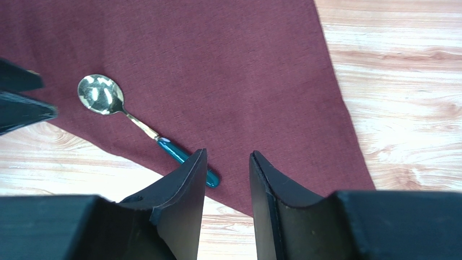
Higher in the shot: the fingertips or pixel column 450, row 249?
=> the fingertips
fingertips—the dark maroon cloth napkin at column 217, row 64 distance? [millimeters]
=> 136
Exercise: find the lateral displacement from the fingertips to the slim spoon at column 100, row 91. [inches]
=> 5.6 to the left
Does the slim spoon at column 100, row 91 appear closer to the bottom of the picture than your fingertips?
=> no
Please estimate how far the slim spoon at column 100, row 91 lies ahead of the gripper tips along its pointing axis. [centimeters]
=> 11.4
